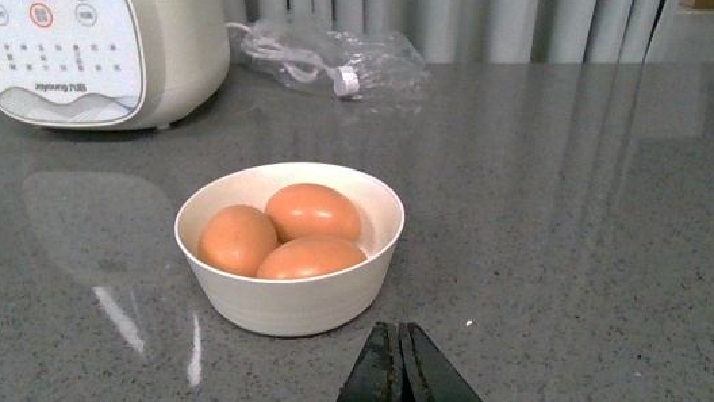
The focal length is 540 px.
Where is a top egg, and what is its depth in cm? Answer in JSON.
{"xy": [303, 209], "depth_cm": 29.9}
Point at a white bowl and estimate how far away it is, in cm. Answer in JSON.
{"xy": [276, 307], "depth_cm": 24.3}
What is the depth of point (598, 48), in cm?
70.6
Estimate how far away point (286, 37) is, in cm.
63.9
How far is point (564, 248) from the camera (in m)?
0.332
